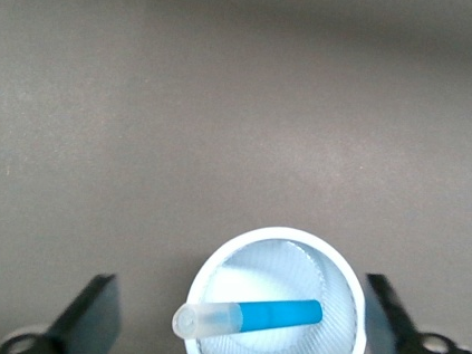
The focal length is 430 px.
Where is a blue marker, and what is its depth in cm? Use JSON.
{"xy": [196, 321], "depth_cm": 19.3}
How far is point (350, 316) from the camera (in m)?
0.225
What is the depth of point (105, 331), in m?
0.141
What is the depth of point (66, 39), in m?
0.336
